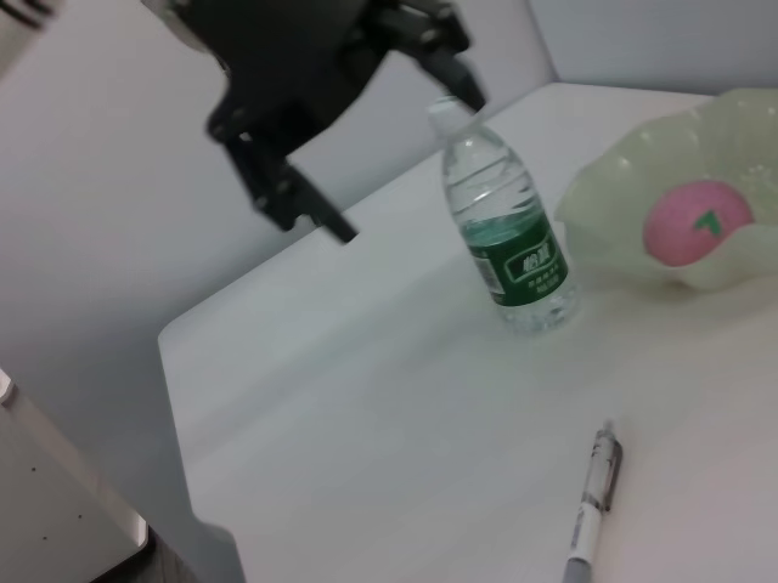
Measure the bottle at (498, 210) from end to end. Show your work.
Physical size ≈ 17.7 cm
Edge pixels: (443, 98), (554, 325)
Size in pixels = √((554 − 443)² + (325 − 98)²) = 253 px
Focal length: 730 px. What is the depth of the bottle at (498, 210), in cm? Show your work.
Distance = focal length × physical size / size in pixels = 730 × 17.7 / 253 = 51.1 cm
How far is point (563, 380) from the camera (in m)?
0.48
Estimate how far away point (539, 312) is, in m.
0.52
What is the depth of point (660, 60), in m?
0.78
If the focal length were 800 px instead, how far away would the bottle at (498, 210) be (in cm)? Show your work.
Distance = focal length × physical size / size in pixels = 800 × 17.7 / 253 = 56.0 cm
